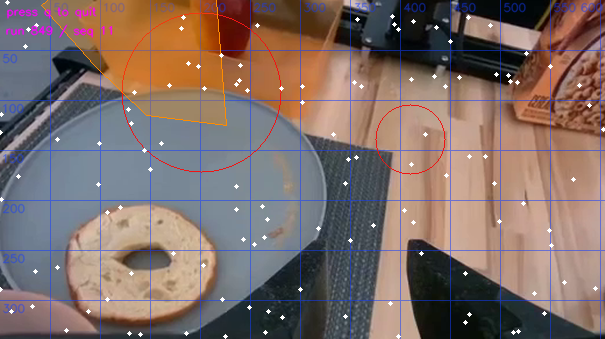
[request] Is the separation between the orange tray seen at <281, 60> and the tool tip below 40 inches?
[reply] Yes
